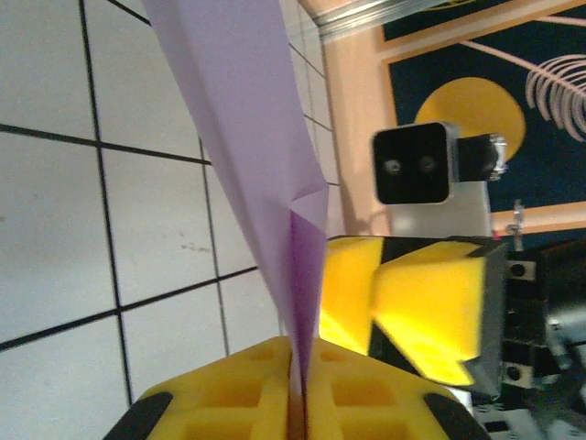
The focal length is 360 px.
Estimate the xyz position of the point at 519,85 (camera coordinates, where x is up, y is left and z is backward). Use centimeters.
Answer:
(23.5, -39.3, -61.8)

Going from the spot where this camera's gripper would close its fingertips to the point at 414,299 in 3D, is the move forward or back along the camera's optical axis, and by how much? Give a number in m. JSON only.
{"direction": "forward", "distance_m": 0.022}

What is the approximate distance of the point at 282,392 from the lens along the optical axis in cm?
6.4

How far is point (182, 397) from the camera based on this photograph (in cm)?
6.3

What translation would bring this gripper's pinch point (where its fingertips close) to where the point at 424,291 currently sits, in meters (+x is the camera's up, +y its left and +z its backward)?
(0.012, -0.041, -0.022)

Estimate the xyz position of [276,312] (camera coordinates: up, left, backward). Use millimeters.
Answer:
(-97, 17, -393)

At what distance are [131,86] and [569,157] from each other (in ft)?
2.197

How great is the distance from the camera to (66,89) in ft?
0.663

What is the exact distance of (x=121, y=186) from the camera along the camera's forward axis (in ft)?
0.749

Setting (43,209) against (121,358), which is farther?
(121,358)

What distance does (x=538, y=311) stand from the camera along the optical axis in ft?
0.518

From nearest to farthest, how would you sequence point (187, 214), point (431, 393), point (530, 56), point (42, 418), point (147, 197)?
point (431, 393) < point (42, 418) < point (147, 197) < point (187, 214) < point (530, 56)

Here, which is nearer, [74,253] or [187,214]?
[74,253]

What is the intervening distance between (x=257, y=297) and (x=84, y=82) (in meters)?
0.235

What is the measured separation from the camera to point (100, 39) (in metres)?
0.227

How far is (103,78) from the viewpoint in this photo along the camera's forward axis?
0.740ft

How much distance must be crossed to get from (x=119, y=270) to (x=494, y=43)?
2.318ft

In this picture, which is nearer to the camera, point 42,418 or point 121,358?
point 42,418

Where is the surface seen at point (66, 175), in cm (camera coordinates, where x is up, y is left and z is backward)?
(2.5, 12.3, -19.6)

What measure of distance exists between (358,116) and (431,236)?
1.881ft

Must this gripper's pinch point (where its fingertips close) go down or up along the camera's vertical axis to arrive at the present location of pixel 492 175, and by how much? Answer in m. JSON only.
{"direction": "up", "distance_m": 0.058}

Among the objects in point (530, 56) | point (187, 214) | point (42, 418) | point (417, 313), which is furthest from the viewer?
point (530, 56)

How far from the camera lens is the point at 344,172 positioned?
2.394 ft

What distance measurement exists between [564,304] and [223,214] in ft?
0.822

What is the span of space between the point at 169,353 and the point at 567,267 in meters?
0.239

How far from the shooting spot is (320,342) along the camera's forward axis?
8.5 centimetres

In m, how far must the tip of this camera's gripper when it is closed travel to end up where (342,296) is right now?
0.055
